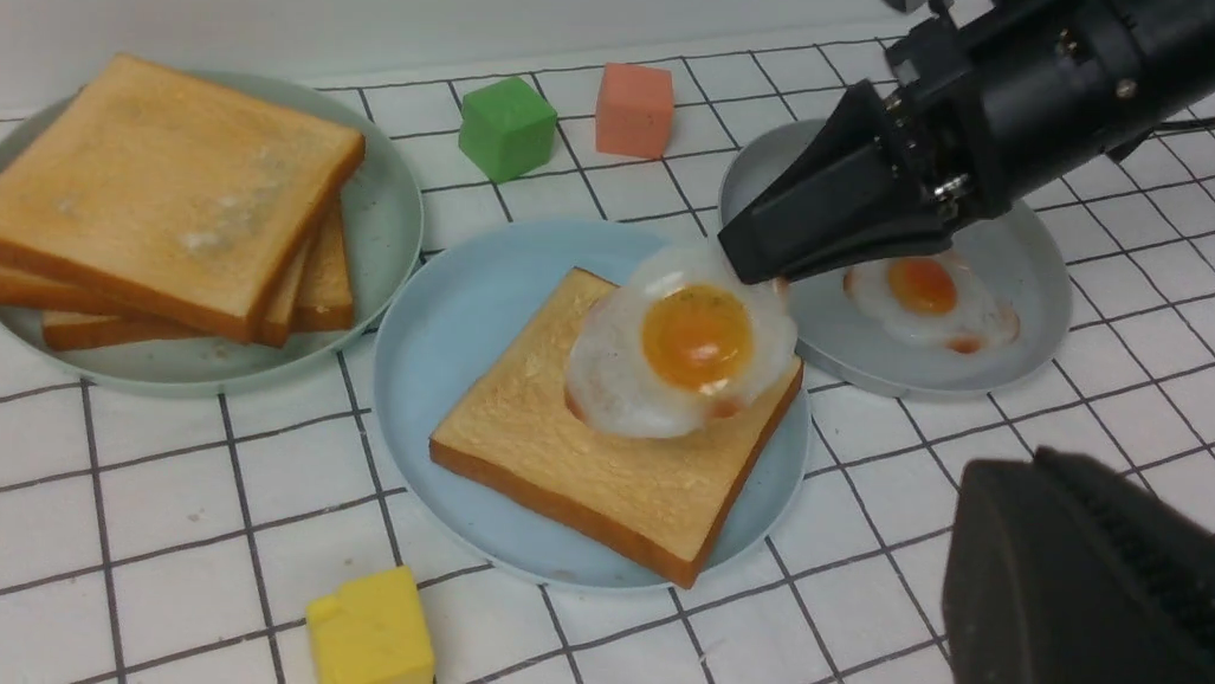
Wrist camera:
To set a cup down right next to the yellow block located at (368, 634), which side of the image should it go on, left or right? left
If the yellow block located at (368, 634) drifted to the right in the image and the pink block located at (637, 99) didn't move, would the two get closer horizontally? yes
